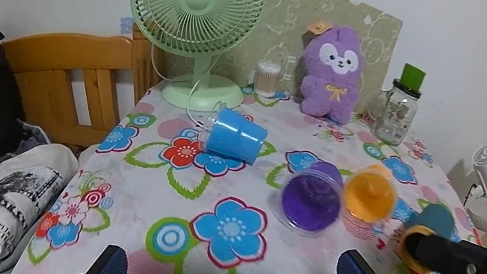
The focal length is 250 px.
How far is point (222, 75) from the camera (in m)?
0.594
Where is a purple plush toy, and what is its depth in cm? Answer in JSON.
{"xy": [332, 73], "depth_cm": 46.5}
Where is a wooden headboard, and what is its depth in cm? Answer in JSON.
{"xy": [71, 69], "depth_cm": 58.0}
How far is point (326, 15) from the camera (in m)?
0.466
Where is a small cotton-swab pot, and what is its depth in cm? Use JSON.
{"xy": [266, 79], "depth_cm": 53.9}
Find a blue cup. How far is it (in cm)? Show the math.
Location: (236, 138)
Edges: (204, 124), (259, 150)
Size in the image = √((259 − 204)² + (150 − 124)²) = 61 px
Physical size ≈ 8.2 cm
Distance = focal length × physical size ÷ size in the image = 250 × 8.2 ÷ 61 = 33.6 cm
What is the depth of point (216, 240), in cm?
26.0
